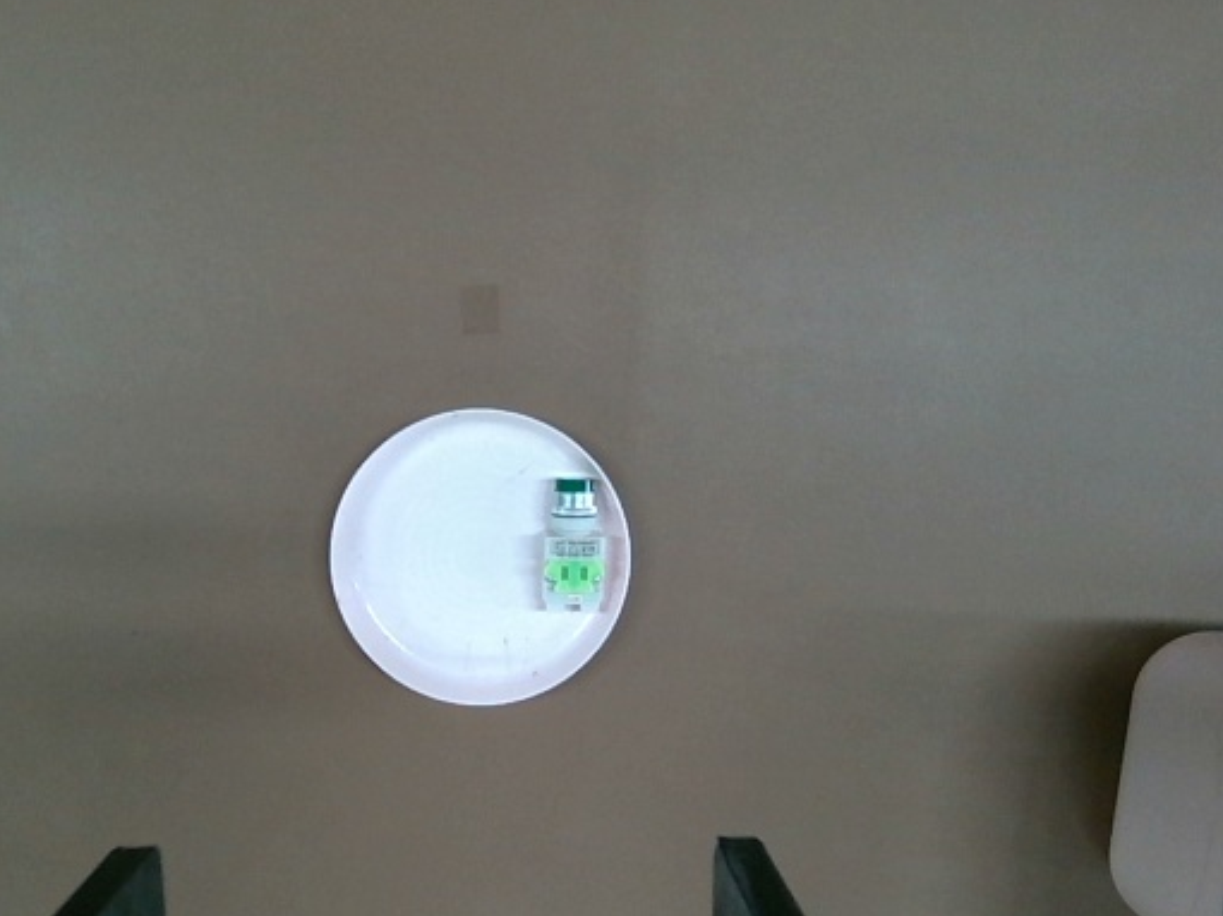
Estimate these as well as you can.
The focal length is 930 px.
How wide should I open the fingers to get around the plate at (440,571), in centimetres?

18.6 cm wide.

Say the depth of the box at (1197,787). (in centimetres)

That's 51.3 cm.

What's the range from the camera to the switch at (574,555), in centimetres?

Estimated at 55.7 cm.

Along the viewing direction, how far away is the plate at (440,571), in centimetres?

Estimated at 58.6 cm.

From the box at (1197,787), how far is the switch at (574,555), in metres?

About 0.370 m apart.

